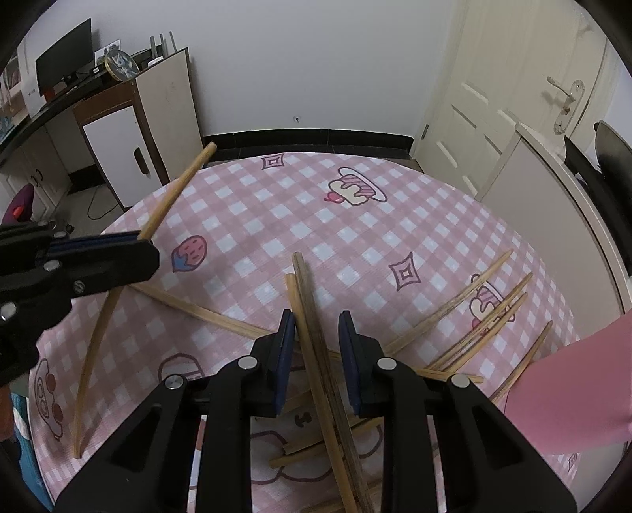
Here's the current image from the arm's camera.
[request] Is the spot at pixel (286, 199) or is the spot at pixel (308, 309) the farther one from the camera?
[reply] the spot at pixel (286, 199)
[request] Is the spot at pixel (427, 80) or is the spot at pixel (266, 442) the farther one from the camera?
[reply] the spot at pixel (427, 80)
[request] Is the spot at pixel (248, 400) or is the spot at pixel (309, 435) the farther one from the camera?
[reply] the spot at pixel (309, 435)
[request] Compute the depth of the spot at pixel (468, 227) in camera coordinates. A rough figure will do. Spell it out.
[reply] twenty centimetres
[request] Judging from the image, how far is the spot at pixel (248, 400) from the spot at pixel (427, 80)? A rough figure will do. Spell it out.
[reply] one hundred sixty-one centimetres
